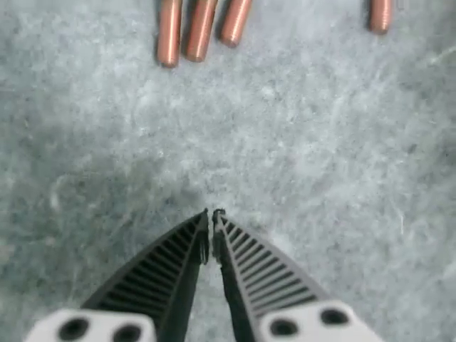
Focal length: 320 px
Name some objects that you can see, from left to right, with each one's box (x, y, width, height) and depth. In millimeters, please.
1. copper rod: [157, 0, 25, 68]; 141 mm
2. copper rod: [186, 0, 31, 62]; 144 mm
3. copper rod: [221, 0, 31, 48]; 148 mm
4. copper rod: [370, 0, 22, 34]; 158 mm

